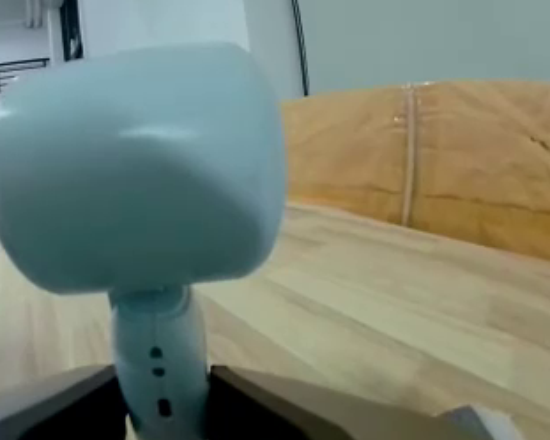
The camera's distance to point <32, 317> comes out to 19.3 centimetres.
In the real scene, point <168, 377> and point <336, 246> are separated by 39.0 centimetres, point to point.
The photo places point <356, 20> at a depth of 76.1 centimetres.
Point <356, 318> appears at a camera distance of 25.0 centimetres.
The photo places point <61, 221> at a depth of 4.3 centimetres.
